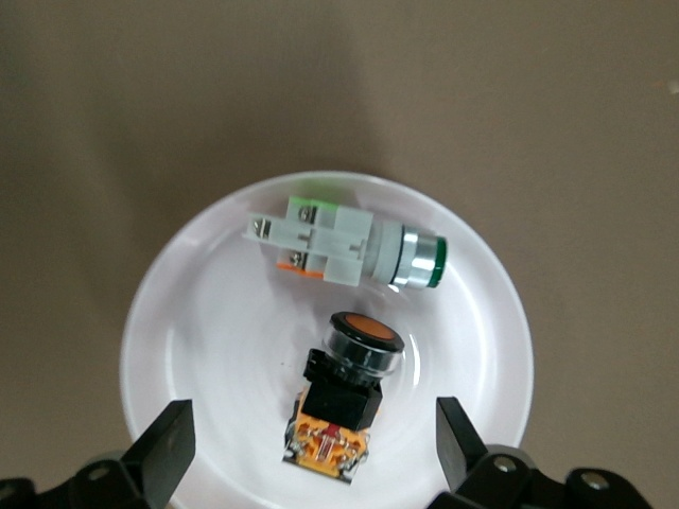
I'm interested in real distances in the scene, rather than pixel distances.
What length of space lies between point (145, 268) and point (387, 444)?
14.5 cm

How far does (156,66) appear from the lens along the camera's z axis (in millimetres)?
187

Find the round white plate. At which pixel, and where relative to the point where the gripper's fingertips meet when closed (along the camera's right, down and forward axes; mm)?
[171, 319], offset (-69, -30, 27)

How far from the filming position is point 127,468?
111mm

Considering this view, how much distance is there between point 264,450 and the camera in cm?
20.1

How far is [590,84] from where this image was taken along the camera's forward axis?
0.624 feet

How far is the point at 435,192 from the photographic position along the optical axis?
0.194 m

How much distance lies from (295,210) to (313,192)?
0.055 ft

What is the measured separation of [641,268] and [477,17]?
0.470 ft

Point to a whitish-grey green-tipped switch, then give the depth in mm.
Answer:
(345, 249), 160 mm

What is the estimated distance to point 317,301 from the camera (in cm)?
19.7

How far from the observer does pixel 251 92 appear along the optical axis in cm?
18.9

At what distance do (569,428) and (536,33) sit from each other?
19.3cm

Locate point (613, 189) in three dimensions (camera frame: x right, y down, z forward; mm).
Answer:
(130, -32, 195)

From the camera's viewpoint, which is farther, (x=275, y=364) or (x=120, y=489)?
(x=275, y=364)

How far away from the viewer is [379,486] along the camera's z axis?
0.201 meters

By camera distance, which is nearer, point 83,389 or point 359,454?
point 359,454

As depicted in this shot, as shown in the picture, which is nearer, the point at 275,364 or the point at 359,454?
the point at 359,454

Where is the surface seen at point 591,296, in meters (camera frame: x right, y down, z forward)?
(0.122, 0.020, 0.199)
